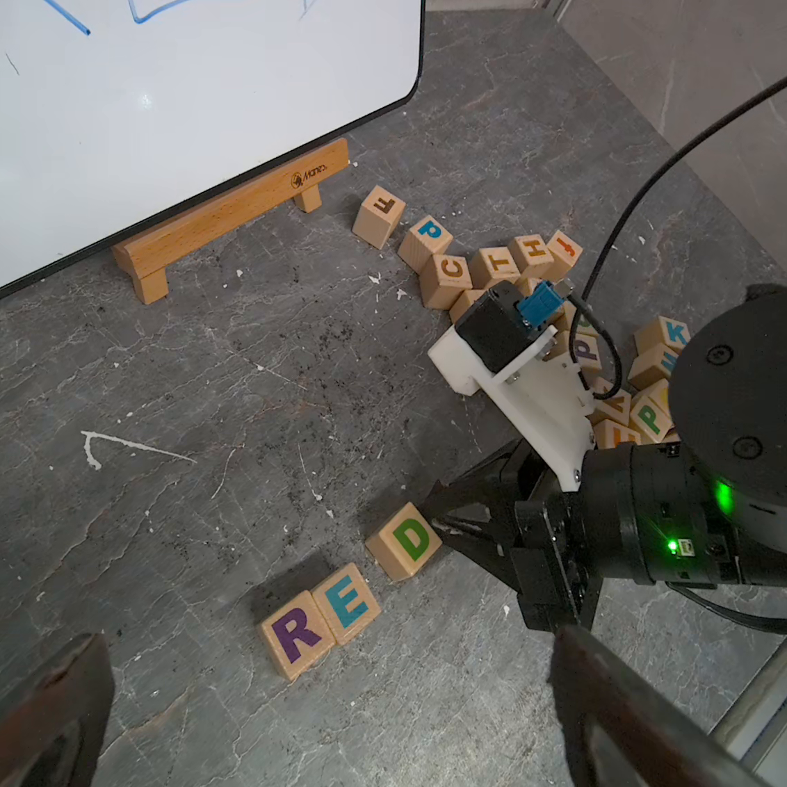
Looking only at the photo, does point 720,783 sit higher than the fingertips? no
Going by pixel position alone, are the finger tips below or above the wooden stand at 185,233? below
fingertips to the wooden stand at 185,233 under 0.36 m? yes
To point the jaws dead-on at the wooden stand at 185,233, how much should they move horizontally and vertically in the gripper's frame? 0.091 m left / 0.043 m up
